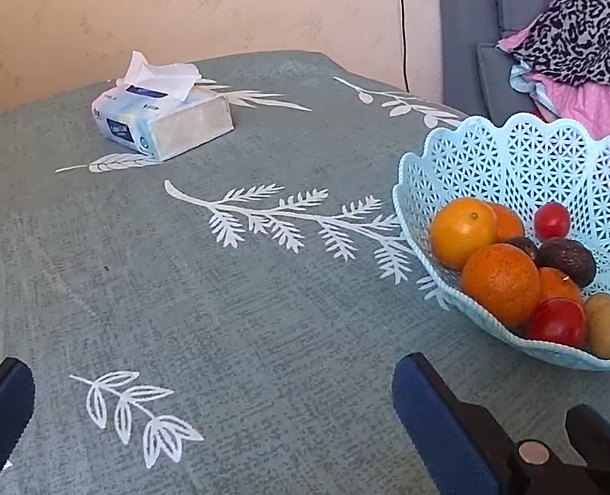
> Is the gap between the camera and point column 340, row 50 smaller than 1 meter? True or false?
False.
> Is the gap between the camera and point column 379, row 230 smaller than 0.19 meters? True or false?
False.
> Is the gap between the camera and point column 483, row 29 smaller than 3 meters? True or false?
True.
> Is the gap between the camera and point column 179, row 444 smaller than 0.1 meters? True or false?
False.
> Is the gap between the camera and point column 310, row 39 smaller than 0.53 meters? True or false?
False.
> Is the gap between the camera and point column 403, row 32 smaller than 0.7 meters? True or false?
False.
